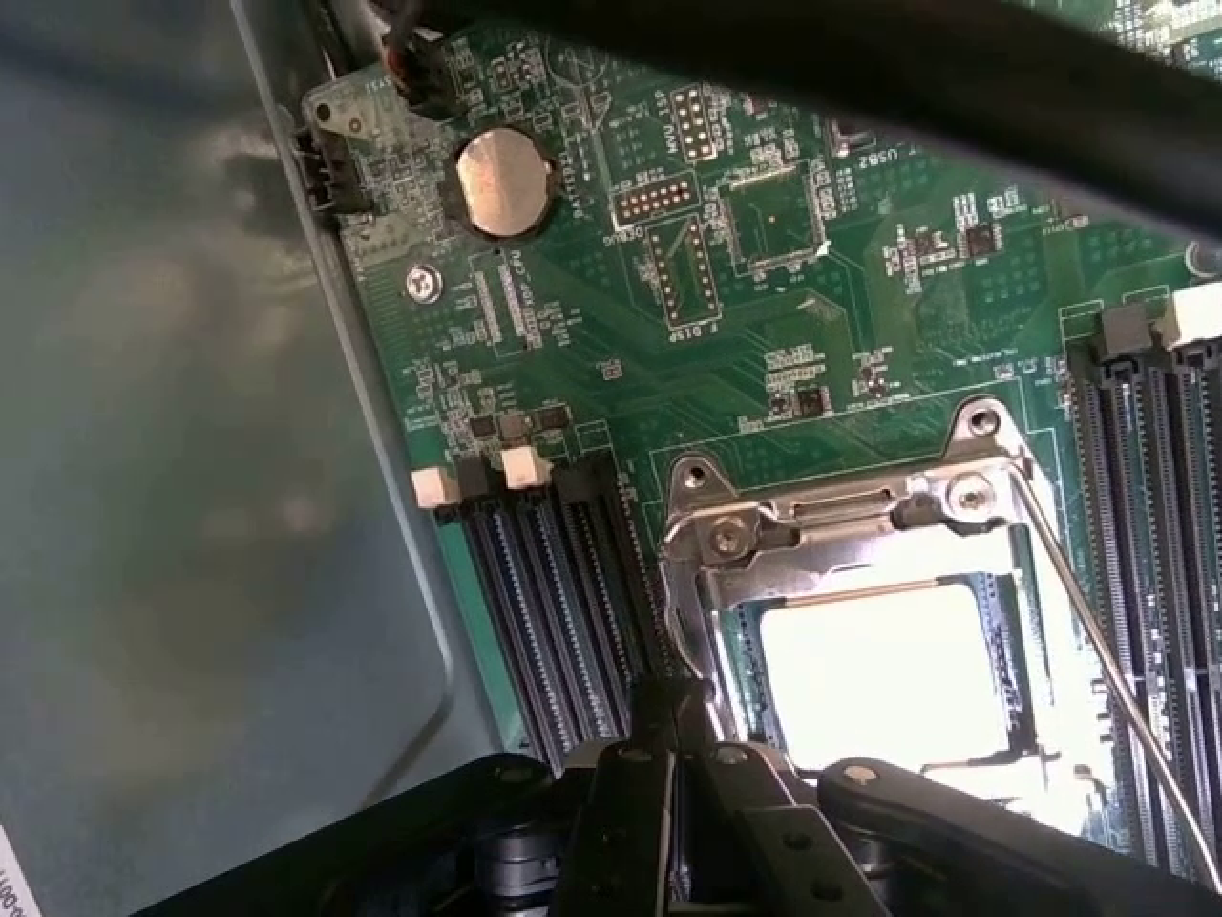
Compute the position of the round coin battery relative to the camera in m. Axis convention: x right, y down, z forward.
=> (-0.021, -0.055, 0.146)
quick one: x, y, z of the CPU socket from the camera in m? axes x right, y down, z forward.
=> (0.048, 0.011, 0.145)
Give the 3D coordinates of the thin metal lever relative to the camera origin, in m, with the axis convention x right, y down, z forward.
=> (0.097, 0.038, 0.144)
